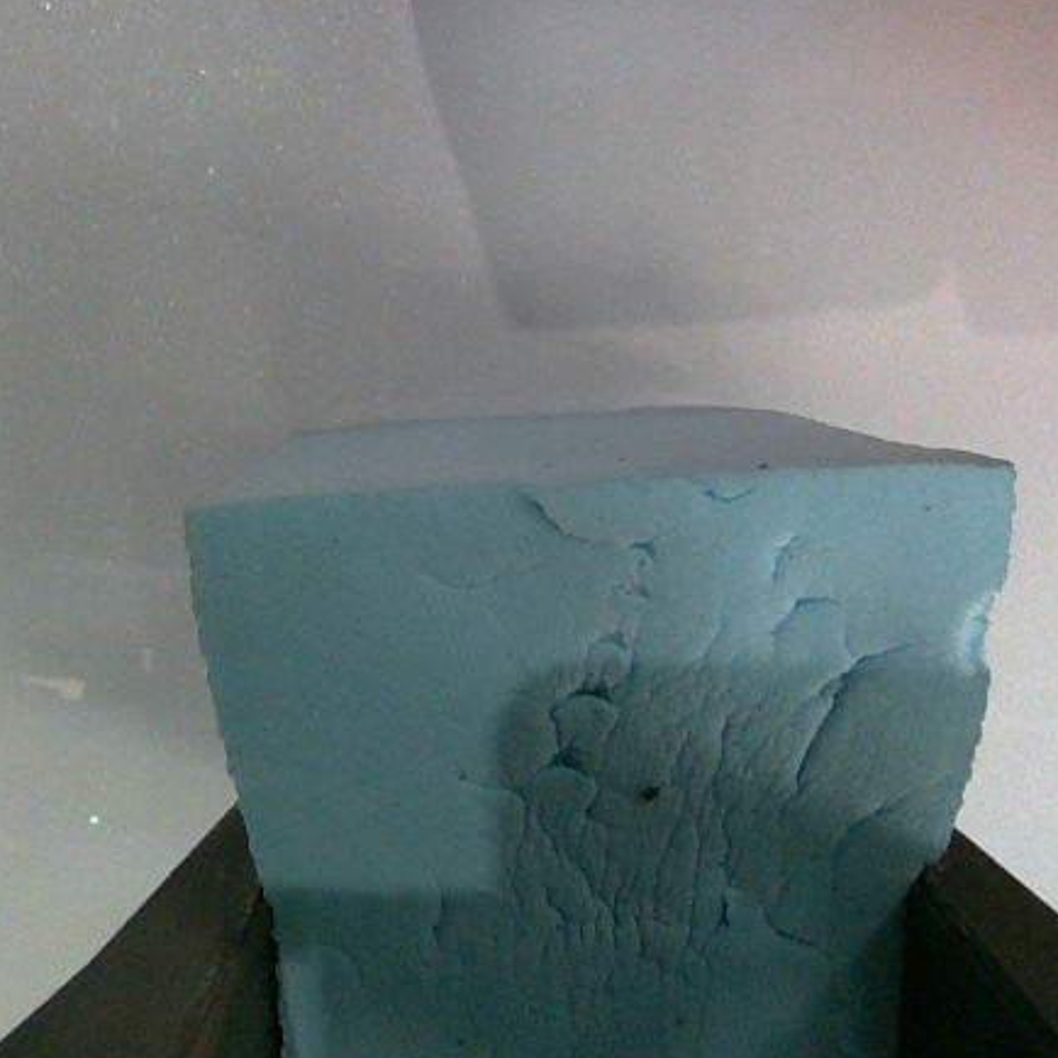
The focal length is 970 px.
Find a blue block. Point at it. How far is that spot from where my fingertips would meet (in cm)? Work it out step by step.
Where the fingertips would meet: at (574, 765), depth: about 10.0 cm
Blue block: at (603, 700), depth: about 7.3 cm
Ahead = object depth - fingertip depth = 7.3 - 10.0 = -2.7 cm
Right of the fingertips: about 0.0 cm
Down from the fingertips: about -1.1 cm
Total distance = sqrt(ahead^2 + right^2 + down^2) = sqrt((-2.7)^2 + 0.0^2 + (-1.1)^2) = 2.9 cm
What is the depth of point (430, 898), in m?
0.075
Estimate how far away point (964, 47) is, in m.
0.144
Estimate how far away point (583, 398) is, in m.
0.151
